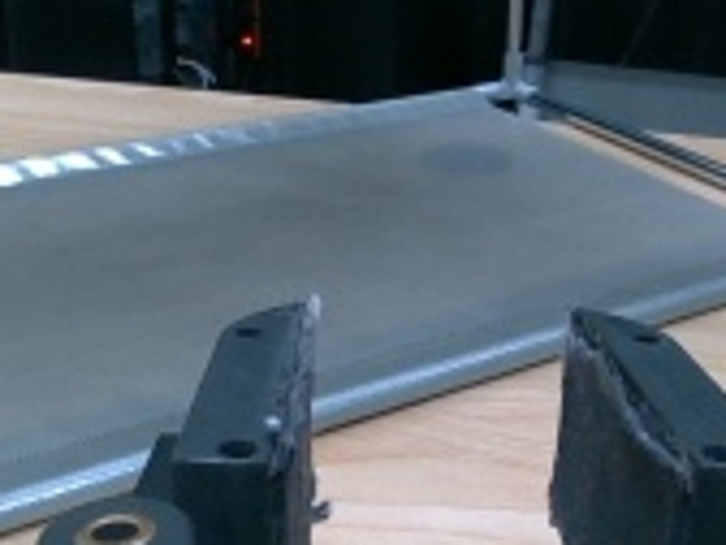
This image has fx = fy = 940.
Is the spot at pixel <559, 356> less than 30 in from the camera? Format: JSON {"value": true}
Is the spot at pixel <455, 19> less than 130 in from the camera? Format: JSON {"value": true}
Is the spot at pixel <680, 127> less than 34 in from the camera? Format: JSON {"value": false}
Is the spot at pixel <512, 352> less than 6 in from the camera? Format: JSON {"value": false}
Is the spot at pixel <434, 495> less than 4 in from the camera? Format: JSON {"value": false}
Is the spot at pixel <244, 542> less than 1.5 in from the camera? Format: JSON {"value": false}
How far does the camera sit from the spot at pixel <6, 222>, in inches? Format: JSON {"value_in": 16.7}
